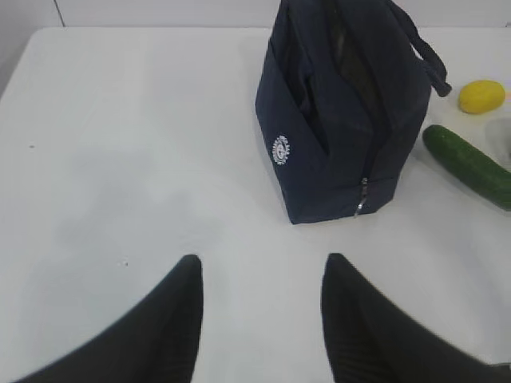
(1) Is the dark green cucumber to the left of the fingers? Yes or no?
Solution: no
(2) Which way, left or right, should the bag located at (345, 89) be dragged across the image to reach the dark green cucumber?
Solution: right
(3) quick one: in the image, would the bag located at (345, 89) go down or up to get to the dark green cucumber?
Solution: down
